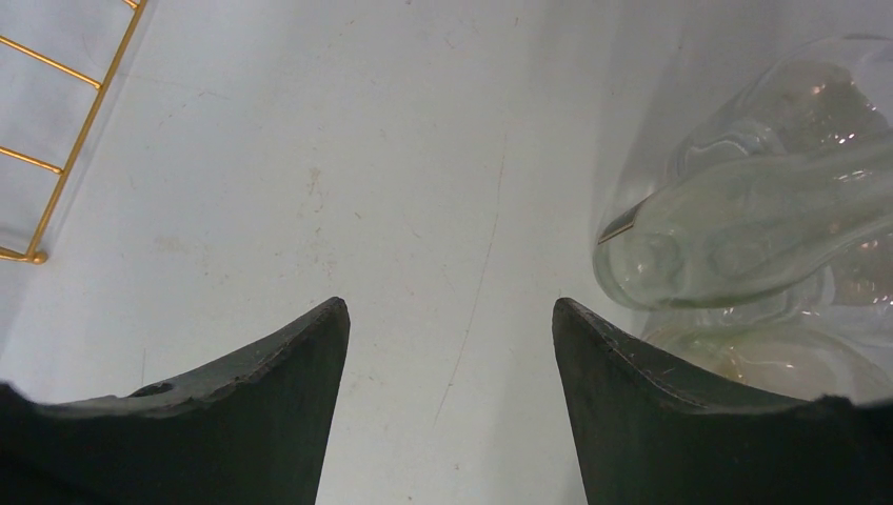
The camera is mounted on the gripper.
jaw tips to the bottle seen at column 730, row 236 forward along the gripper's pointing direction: 68 mm
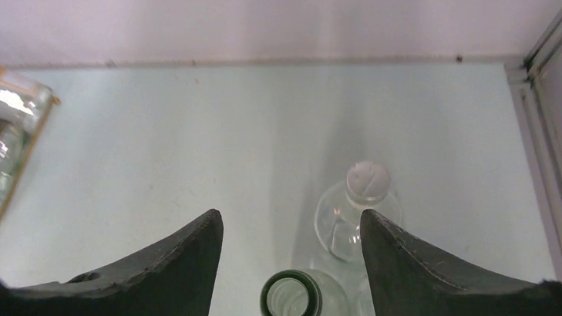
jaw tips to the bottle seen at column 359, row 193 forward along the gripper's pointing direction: 69 mm
